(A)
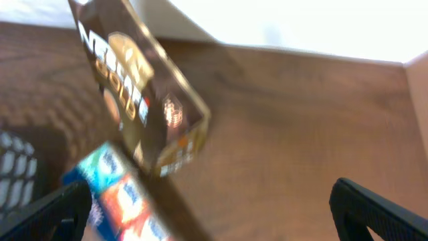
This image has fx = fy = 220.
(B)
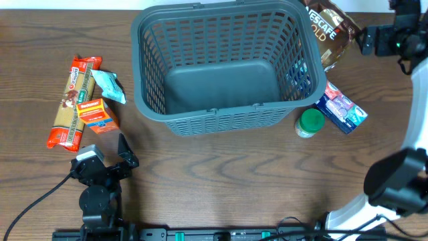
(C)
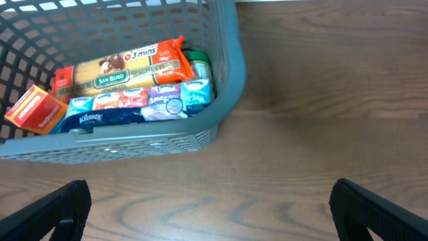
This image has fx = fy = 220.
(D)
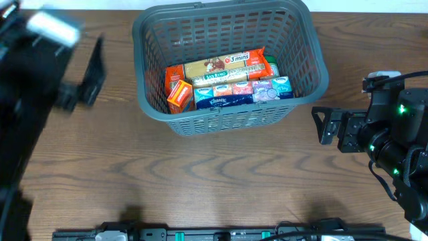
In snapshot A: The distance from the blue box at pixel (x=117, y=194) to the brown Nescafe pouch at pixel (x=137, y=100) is 13.4 centimetres.
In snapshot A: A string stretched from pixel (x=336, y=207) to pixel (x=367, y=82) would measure 43.3 centimetres.
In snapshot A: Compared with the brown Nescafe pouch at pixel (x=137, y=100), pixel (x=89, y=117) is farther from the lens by 14.0 centimetres.
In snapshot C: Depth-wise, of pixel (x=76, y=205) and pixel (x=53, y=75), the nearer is pixel (x=76, y=205).
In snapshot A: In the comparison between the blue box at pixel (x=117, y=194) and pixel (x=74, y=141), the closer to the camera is the blue box at pixel (x=117, y=194).
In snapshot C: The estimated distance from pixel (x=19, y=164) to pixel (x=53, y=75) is 22.8 centimetres.
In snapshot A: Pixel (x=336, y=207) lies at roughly 8.8 centimetres from the camera.
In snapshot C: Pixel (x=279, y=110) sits 49.4 centimetres from the camera.
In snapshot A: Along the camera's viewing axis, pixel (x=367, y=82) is 42.2 centimetres out.
